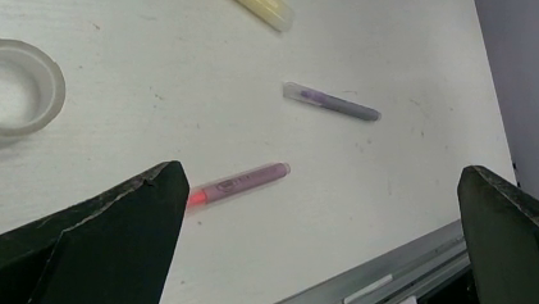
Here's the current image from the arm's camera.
Q1. Which way should the camera turn, left or right, for the tape roll to still be visible after whatever is at the centre of the current view has left the frame?
(1) left (2) right
A1. (1)

Q2. When the tape roll is dragged toward the photo's centre, which side of it leads, right or left?
(1) right (2) left
A2. (1)

